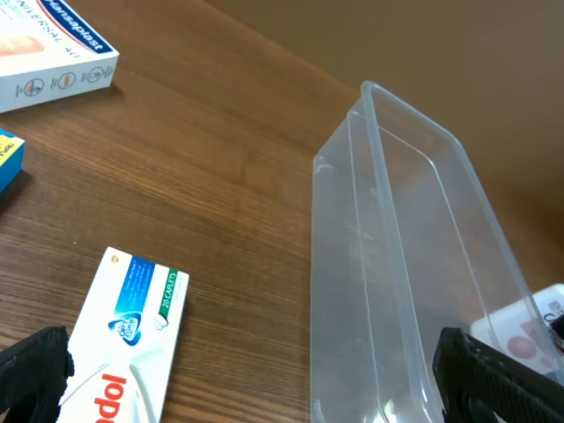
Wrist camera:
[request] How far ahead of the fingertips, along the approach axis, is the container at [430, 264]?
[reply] 22 centimeters
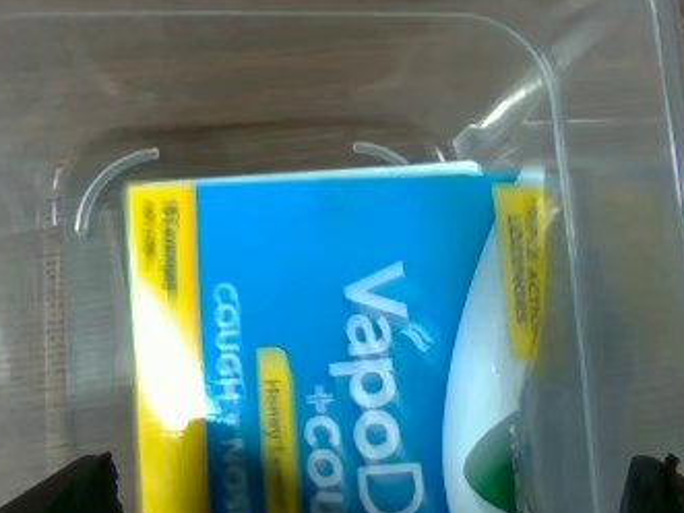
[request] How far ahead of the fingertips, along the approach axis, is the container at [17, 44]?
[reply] 12 centimeters
